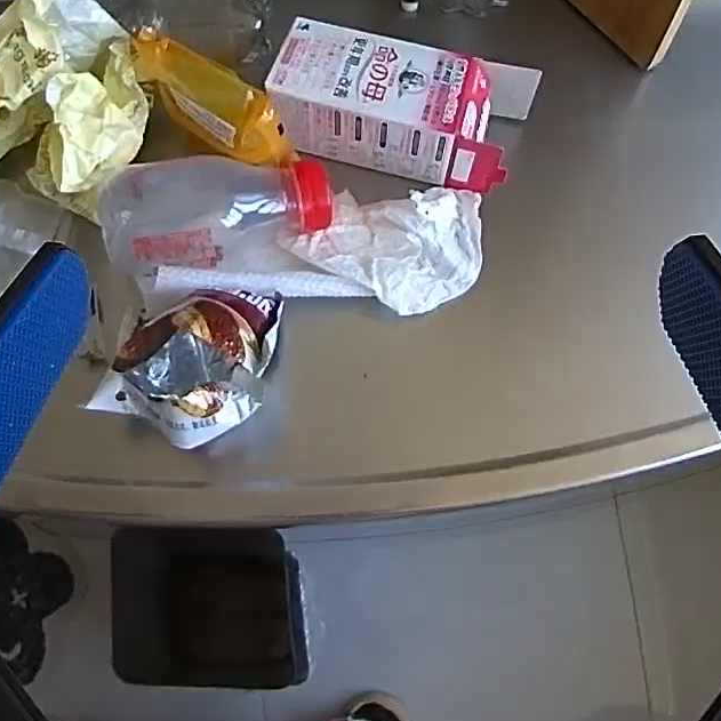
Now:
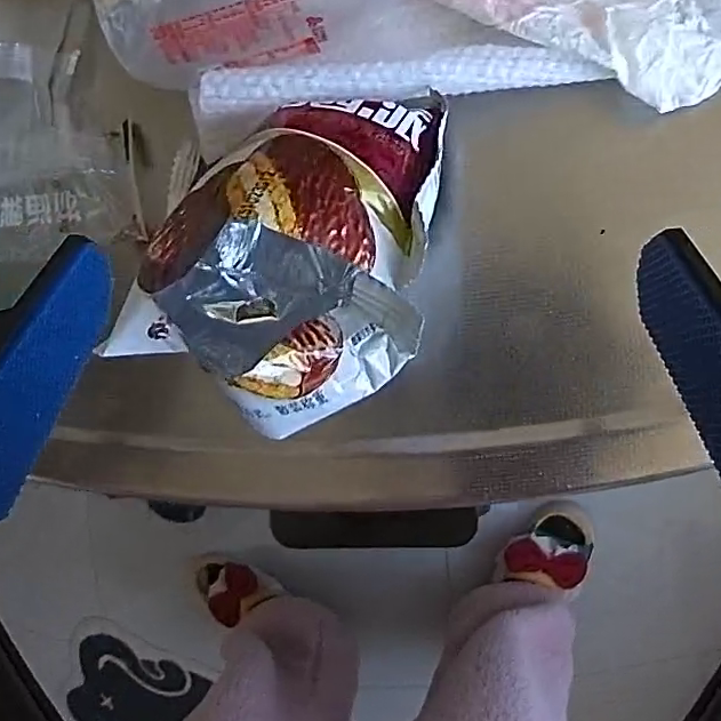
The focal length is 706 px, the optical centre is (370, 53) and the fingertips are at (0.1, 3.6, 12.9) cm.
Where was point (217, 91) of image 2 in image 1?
[165, 276]
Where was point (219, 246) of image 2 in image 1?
[166, 348]
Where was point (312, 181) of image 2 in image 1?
[217, 318]
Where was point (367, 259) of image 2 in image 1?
[241, 359]
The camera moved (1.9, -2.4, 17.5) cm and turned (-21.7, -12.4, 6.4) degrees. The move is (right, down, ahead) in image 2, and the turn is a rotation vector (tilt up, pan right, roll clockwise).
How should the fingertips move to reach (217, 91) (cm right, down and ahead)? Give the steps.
Match in image 1: (165, 276)
Lens distortion: too large to triangulate
Depth ≈ 19.4 cm
Right of the camera = (x - centre x) × depth / focal length = (217 - 370) × 19.4 / 706 = -4.2 cm
Down from the camera = (y - centre y) × depth / focal length = (91 - 53) × 19.4 / 706 = 1.0 cm
From the fingertips = (right, down, depth) - fingertips = (-4.2, 1.0, 19.4) - (0.1, 3.6, 12.9) = (-4.3, -2.6, 6.5) cm
Would closing now pinch that exact spot? no
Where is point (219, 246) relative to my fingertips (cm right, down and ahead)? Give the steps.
Match in image 1: (166, 348)
Lens distortion: too large to triangulate
Depth ≈ 14.6 cm
Right of the camera ≈ -3.2 cm
Down from the camera ≈ 4.2 cm
From the fingertips = (right, down, depth) - fingertips = (-3.2, 4.2, 14.6) - (0.1, 3.6, 12.9) = (-3.3, 0.6, 1.7) cm
Would closing now pinch that exact spot? maybe
